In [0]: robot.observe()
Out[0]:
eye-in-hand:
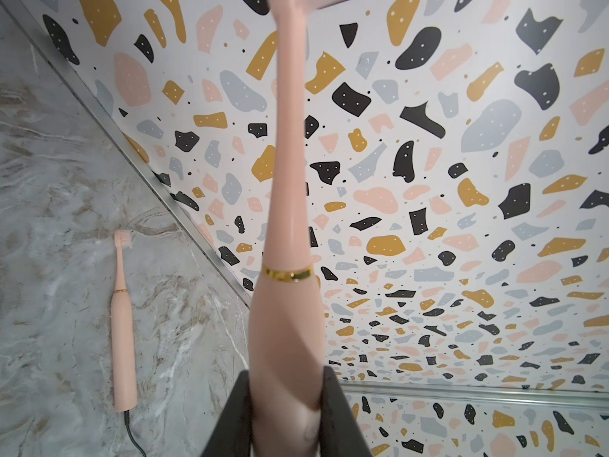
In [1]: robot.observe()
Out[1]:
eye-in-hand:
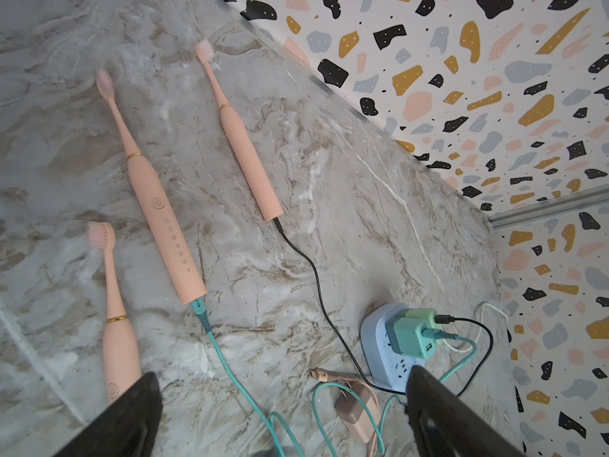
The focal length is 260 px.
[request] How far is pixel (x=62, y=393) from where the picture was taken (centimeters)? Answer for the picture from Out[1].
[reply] 16.7
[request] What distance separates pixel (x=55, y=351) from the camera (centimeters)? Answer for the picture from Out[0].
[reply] 24.4
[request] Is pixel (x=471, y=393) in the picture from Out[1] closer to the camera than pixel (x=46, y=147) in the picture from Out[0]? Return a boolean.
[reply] False
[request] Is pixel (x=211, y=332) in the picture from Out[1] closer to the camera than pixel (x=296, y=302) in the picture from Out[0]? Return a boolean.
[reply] False
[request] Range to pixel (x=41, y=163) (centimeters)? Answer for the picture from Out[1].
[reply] 19.1
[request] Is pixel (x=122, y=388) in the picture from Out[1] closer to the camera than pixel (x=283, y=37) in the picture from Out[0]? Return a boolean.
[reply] False
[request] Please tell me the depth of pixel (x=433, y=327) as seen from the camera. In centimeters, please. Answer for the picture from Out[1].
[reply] 33.8
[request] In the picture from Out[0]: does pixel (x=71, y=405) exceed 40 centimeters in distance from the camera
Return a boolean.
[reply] False
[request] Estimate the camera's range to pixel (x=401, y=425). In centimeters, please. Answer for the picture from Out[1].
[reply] 37.7
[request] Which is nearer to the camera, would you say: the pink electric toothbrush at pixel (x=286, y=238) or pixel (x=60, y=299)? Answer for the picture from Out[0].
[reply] pink electric toothbrush at pixel (x=286, y=238)
